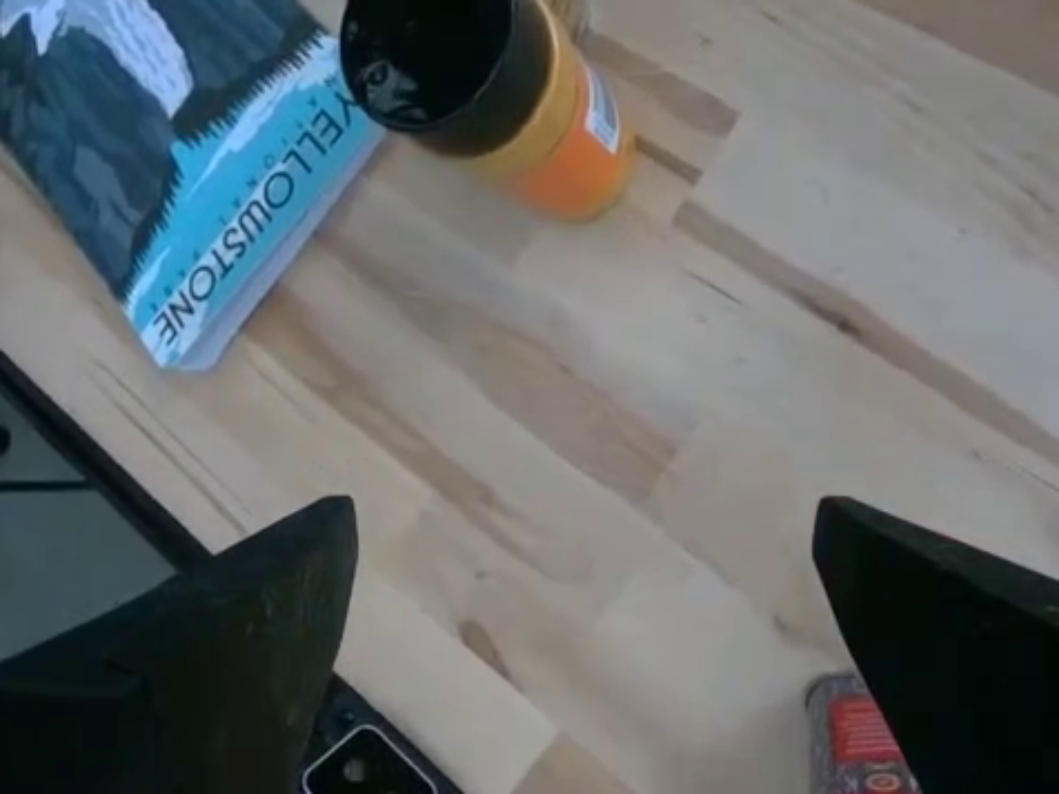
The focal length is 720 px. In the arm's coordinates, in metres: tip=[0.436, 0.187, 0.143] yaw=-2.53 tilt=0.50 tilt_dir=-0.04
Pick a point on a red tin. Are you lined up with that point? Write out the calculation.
Red tin: pixel (866, 746)
Where the gripper would land: (729, 432)
Gap right in the picture ≈ 0.044 m
Gap up in the picture ≈ -0.078 m
Picture right, in the arm's axes = (cos(yaw), sin(yaw)) = (cos(-2.53), sin(-2.53)) = (-0.819, -0.574)
Picture up, in the arm's axes = (-sin(yaw), cos(yaw)) = (0.574, -0.819)
Move = gap right × picture right + gap up × picture up = 0.044 × (-0.819, -0.574) + (-0.078) × (0.574, -0.819) = (-0.081, 0.039) m
Goal = tip + move = (0.436, 0.187) + (-0.081, 0.039) = (0.355, 0.226) m
Distance to move = √((-0.081)² + 0.039²) = 0.090 m
Lined up (within 0.02 m)? 0.090 ≥ 0.02, so no
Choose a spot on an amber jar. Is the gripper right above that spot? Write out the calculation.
Amber jar: pixel (490, 81)
Where the gripper would land: (729, 432)
Gap right in the picture ≈ -0.035 m
Gap up in the picture ≈ 0.084 m
Picture right, in the arm's axes = (cos(yaw), sin(yaw)) = (cos(-2.53), sin(-2.53)) = (-0.819, -0.574)
Picture up, in the arm's axes = (-sin(yaw), cos(yaw)) = (0.574, -0.819)
Move = gap right × picture right + gap up × picture up = -0.035 × (-0.819, -0.574) + 0.084 × (0.574, -0.819) = (0.077, -0.049) m
Goal = tip + move = (0.436, 0.187) + (0.077, -0.049) = (0.513, 0.138) m
Distance to move = √(0.077² + (-0.049)²) = 0.091 m
Lined up (within 0.02 m)? 0.091 ≥ 0.02, so no
